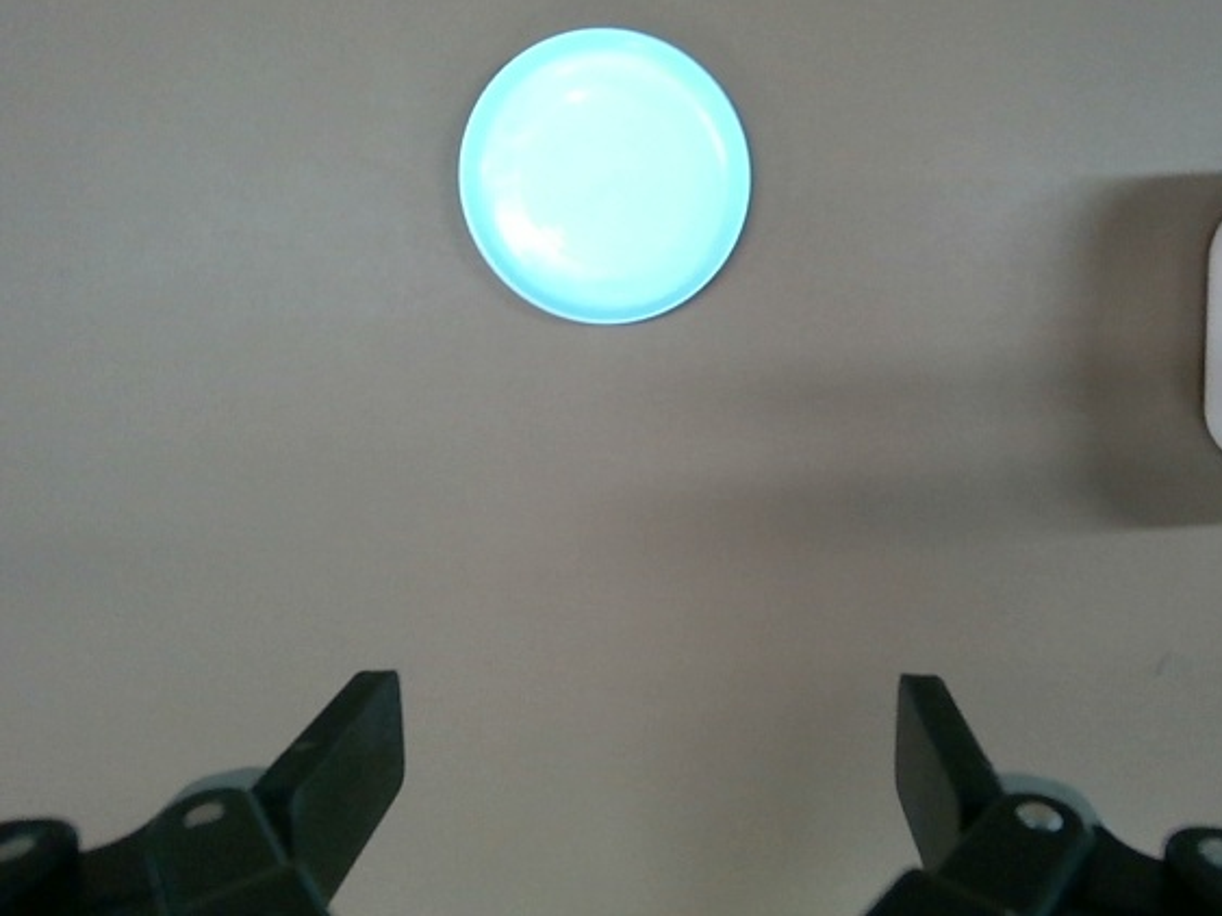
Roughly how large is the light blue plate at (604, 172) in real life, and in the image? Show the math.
True size ≈ 18.5 cm
Opposite edges: (604, 29), (604, 322)
Apparent size = 322 - 29 = 293 px
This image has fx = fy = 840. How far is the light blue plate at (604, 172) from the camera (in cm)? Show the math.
Depth = focal length × true size / apparent size = 840 × 18.5 / 293 = 53.0 cm
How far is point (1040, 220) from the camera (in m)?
0.586
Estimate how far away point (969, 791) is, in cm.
11.5
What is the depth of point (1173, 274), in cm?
60.0
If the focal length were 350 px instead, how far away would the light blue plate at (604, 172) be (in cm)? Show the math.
Depth = focal length × true size / apparent size = 350 × 18.5 / 293 = 22.1 cm
